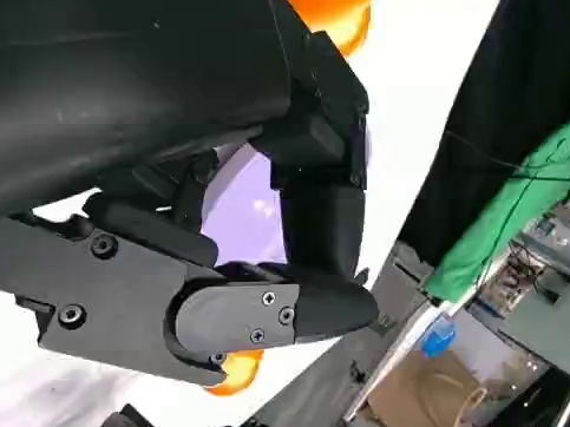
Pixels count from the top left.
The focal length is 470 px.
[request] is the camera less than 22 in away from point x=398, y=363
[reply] No.
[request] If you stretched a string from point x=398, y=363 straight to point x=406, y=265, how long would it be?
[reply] From point x=398, y=363 to point x=406, y=265 it is 20.1 in.
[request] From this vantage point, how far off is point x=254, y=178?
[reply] The camera's distance to point x=254, y=178 comes out to 13.2 in.
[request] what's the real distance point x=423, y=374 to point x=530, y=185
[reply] From point x=423, y=374 to point x=530, y=185 it is 29.8 in.
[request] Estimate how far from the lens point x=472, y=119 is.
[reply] In this image, the depth of point x=472, y=119 is roughly 31.1 in.
